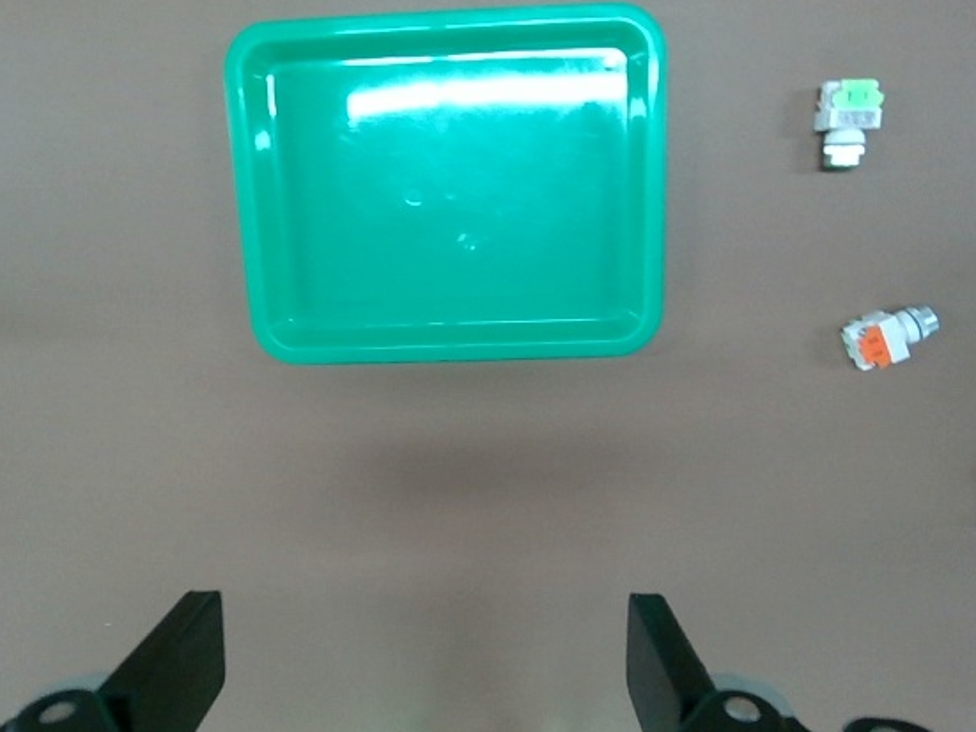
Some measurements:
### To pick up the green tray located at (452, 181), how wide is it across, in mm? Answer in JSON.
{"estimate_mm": 330}

